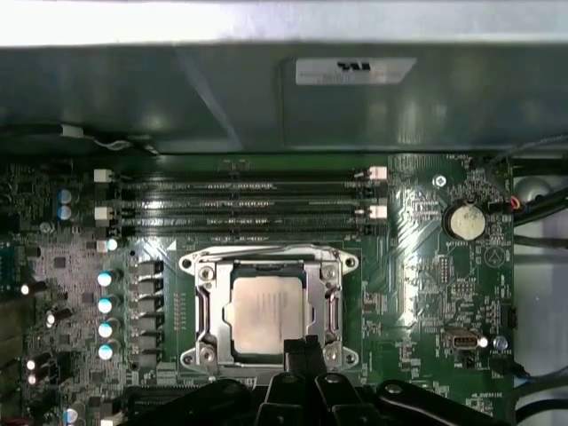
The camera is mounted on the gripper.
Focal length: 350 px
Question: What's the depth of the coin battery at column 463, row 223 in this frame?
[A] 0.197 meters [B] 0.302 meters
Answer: [A]

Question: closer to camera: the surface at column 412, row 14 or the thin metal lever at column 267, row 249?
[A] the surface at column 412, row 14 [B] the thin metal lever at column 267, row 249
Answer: [A]

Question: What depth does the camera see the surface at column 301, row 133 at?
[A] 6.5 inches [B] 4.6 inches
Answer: [A]

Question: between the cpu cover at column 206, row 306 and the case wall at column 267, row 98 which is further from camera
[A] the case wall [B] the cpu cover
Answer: [B]

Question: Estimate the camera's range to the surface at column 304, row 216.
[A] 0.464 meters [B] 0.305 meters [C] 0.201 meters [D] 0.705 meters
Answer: [C]

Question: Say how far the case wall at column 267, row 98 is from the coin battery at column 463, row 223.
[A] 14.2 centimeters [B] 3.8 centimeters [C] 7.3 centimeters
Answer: [A]

